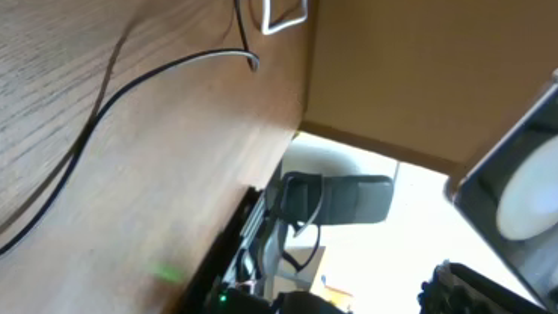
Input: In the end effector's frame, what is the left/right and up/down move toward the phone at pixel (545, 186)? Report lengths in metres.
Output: right 0.144 metres and down 0.049 metres
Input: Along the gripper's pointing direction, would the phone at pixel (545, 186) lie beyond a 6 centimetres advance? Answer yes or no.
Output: yes
